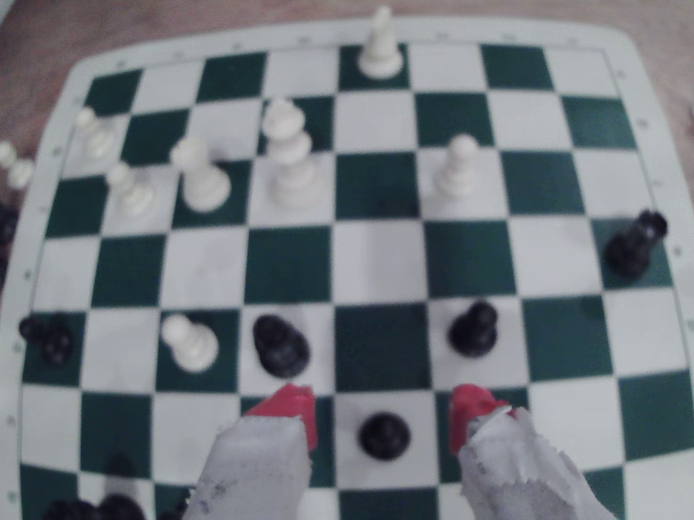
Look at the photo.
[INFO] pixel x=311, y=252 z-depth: 24.2 centimetres
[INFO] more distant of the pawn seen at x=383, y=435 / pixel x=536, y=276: Pixel x=536, y=276
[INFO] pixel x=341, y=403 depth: 21.6 centimetres
